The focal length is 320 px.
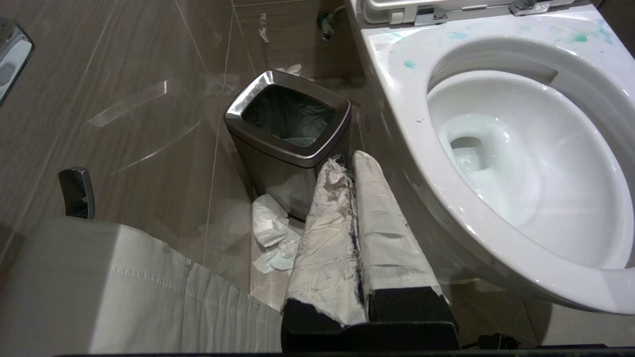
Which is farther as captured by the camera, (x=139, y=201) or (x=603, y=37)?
(x=603, y=37)

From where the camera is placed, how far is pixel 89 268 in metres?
0.15

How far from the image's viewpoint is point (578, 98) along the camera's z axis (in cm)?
53.3

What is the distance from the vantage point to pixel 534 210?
529 mm

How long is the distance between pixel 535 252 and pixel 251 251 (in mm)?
606

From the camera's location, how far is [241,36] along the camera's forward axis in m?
1.01

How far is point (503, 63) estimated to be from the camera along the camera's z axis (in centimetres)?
56.1

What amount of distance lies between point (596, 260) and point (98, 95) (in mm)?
619

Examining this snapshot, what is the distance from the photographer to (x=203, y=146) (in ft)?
1.89

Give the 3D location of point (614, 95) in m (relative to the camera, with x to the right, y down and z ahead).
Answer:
(0.443, -0.132, 0.481)

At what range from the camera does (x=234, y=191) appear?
73.0cm

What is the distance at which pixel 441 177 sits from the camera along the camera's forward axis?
1.337 feet

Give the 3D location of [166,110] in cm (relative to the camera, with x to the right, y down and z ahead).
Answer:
(-21.6, -10.2, 45.0)

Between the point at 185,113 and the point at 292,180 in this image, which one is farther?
the point at 292,180

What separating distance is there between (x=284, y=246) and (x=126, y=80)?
0.52 m

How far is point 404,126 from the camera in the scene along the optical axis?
0.46 m

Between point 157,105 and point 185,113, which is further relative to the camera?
point 185,113

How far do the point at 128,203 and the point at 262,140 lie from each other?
323 millimetres

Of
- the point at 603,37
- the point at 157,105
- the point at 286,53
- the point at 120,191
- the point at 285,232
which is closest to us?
the point at 120,191

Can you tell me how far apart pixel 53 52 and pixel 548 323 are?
86.7 cm

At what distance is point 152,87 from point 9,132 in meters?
0.22

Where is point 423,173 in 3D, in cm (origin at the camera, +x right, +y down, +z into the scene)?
(13.4, -1.3, 41.5)

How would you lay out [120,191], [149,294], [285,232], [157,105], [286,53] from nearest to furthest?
[149,294] < [120,191] < [157,105] < [285,232] < [286,53]
